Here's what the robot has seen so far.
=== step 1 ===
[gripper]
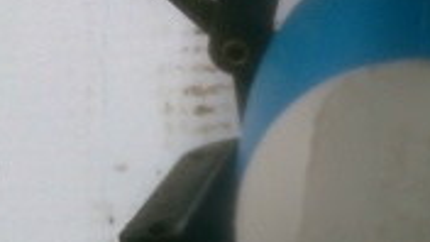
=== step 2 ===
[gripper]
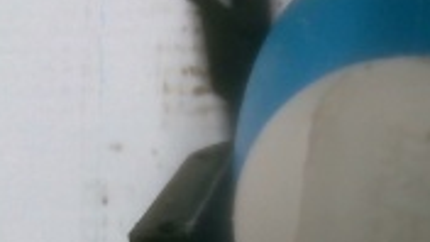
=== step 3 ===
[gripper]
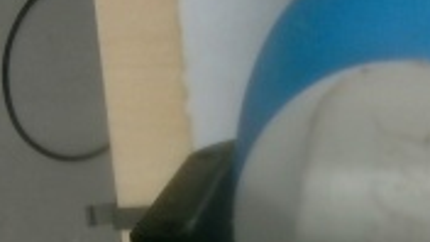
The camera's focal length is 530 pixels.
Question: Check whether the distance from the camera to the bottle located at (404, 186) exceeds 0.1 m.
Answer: no

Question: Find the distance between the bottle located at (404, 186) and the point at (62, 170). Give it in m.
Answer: about 1.32 m

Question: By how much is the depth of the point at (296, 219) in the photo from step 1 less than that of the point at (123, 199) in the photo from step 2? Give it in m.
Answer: 0.26 m

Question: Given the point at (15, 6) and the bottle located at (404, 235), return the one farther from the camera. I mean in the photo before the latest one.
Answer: the point at (15, 6)

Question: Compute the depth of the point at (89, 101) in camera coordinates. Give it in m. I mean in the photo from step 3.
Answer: about 1.30 m

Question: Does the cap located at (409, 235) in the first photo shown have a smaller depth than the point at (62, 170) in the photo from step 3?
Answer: yes

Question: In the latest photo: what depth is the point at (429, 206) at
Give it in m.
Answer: about 0.06 m

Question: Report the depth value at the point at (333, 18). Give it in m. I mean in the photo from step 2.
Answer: about 0.08 m

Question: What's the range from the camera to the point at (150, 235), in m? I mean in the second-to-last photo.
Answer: about 0.07 m

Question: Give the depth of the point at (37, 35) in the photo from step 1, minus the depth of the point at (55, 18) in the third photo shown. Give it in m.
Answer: -0.97 m

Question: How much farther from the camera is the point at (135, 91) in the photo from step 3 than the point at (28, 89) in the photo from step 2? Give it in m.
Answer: 0.15 m

